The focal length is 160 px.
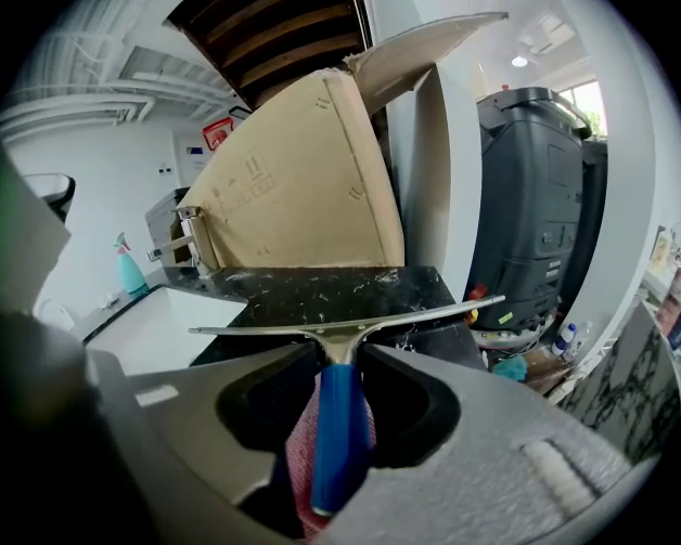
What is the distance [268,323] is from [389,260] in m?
0.21

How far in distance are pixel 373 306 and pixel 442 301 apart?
0.296 feet

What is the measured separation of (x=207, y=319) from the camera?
20.9 centimetres

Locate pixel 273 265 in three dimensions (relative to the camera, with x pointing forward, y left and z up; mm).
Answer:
(341, 145, 14)

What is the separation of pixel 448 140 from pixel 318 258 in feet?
1.44

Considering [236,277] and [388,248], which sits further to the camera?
[236,277]

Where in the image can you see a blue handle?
(341, 427)

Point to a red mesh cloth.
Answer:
(306, 450)

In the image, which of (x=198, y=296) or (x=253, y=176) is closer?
(x=253, y=176)

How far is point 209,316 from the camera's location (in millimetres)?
216

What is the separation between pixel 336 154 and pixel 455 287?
527mm

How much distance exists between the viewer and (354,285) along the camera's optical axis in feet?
0.81

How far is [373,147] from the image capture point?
193mm

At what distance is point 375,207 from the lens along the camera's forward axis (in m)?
0.22

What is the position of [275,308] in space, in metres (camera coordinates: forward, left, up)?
(0.223, 0.092, -0.051)

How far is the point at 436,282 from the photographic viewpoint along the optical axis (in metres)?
0.22

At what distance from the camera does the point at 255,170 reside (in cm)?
21.5

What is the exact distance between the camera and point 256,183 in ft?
0.76

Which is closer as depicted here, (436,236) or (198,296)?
(198,296)

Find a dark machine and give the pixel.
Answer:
[535,209]
